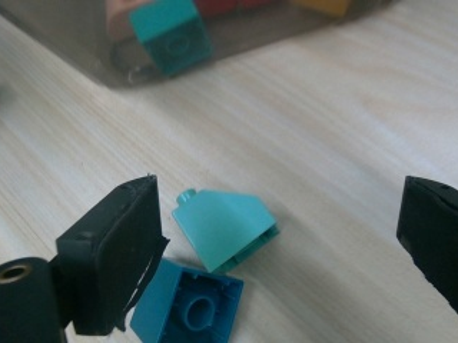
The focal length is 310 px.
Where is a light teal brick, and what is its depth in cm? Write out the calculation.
Pixel: (226, 227)
Endpoints: (190, 242), (255, 196)
Size in the image = sqrt((255 - 190)^2 + (242 - 196)^2) = 80 px
Real size ≈ 3.1 cm
Depth = focal length * real size / size in the image = 310 * 3.1 / 80 = 12.0 cm
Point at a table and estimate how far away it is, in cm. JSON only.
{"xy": [395, 107], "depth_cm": 15.8}
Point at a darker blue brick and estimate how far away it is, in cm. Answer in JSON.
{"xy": [188, 306], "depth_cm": 12.1}
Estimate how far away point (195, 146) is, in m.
0.17
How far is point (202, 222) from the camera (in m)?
0.12
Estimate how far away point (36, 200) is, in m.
0.17
